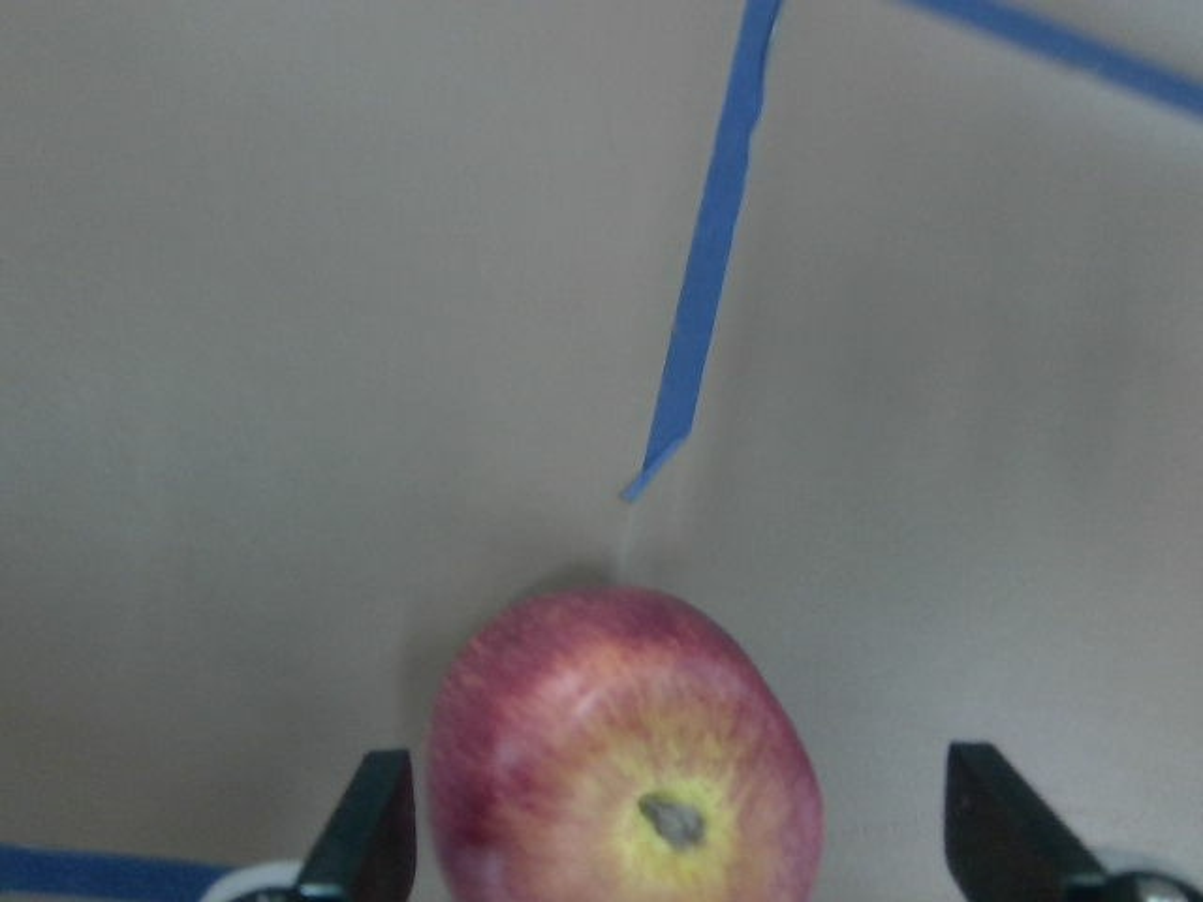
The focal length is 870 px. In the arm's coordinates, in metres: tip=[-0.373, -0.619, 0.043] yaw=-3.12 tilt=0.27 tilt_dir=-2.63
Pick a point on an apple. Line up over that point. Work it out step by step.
Apple: pixel (621, 752)
Spot straight below the gripper: (674, 767)
Offset right in the picture ≈ -0.014 m
Offset up in the picture ≈ 0.007 m
Picture right, in the arm's axes = (cos(yaw), sin(yaw)) = (cos(-3.12), sin(-3.12)) = (-1.000, -0.022)
Picture up, in the arm's axes = (-sin(yaw), cos(yaw)) = (0.022, -1.000)
Move = offset right × picture right + offset up × picture up = -0.014 × (-1.000, -0.022) + 0.007 × (0.022, -1.000) = (0.014, -0.007) m
Target = tip + move = (-0.373, -0.619) + (0.014, -0.007) = (-0.359, -0.626) m
Length of the move = √(0.014² + (-0.007)²) = 0.016 m
Lined up before the move (within 0.02 m)? 0.016 < 0.02, so yes
